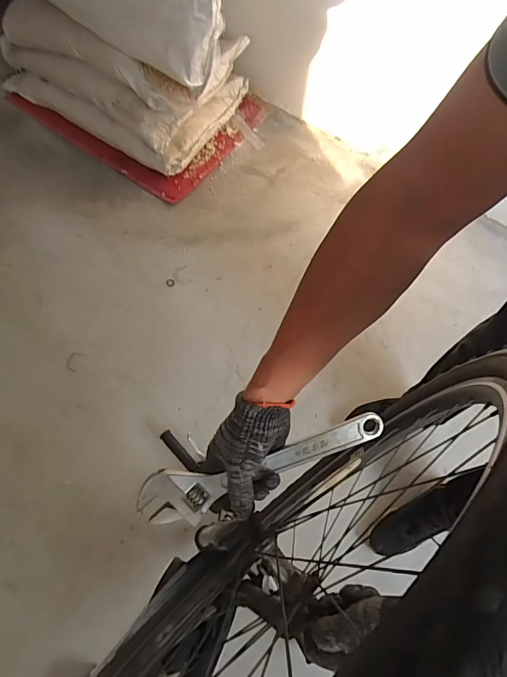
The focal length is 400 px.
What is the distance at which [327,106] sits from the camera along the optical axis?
4.765 ft

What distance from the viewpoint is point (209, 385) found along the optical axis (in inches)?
45.28

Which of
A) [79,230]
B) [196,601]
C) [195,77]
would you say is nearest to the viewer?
[196,601]

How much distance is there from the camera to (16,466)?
42.67 inches

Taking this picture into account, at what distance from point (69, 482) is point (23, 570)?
0.746 ft

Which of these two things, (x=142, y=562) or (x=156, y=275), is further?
(x=156, y=275)

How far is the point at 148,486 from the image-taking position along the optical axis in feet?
1.449

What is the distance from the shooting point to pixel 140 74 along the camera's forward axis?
3.711 feet

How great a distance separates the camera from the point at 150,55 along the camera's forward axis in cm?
108.6

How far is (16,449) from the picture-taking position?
3.580ft

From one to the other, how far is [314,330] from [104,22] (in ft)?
3.725

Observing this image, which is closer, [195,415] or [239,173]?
[195,415]

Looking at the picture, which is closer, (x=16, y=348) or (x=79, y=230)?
(x=16, y=348)

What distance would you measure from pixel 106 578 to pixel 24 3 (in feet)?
5.228

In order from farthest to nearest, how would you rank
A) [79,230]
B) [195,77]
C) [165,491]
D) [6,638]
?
1. [79,230]
2. [195,77]
3. [6,638]
4. [165,491]

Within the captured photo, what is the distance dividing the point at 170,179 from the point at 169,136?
131 mm

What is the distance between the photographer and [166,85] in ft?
3.833

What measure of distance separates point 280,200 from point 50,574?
1285 millimetres

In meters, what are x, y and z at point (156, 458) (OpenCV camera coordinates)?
(-0.262, 0.324, 1.081)

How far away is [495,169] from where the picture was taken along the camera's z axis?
0.269 metres

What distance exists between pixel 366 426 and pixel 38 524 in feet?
3.204

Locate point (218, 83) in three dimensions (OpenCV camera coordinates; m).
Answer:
(-0.117, -0.852, 1.337)

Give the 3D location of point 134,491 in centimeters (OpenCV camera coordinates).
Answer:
(-31.7, 40.6, 106.1)
